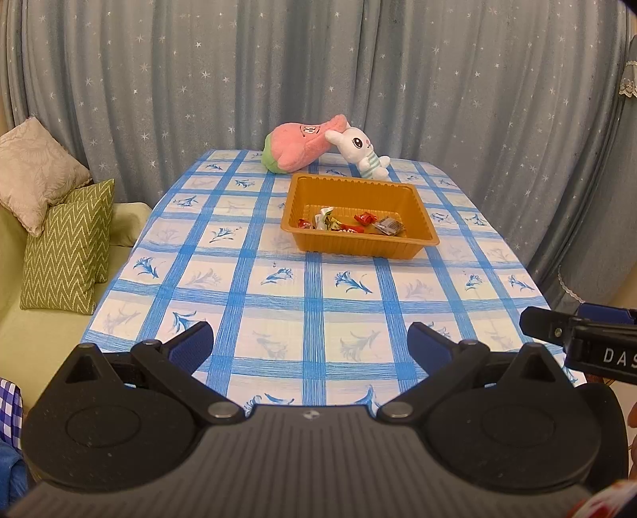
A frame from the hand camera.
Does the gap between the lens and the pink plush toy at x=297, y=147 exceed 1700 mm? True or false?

False.

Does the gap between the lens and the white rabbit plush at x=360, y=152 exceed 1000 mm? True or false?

False.

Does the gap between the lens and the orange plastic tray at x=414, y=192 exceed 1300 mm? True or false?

False.

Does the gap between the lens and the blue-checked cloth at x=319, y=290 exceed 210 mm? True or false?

True.

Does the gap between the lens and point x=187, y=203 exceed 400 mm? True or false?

True.

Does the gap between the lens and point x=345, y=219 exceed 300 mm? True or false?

True.

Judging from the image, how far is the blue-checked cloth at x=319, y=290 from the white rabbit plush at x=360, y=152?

Approx. 420 mm.

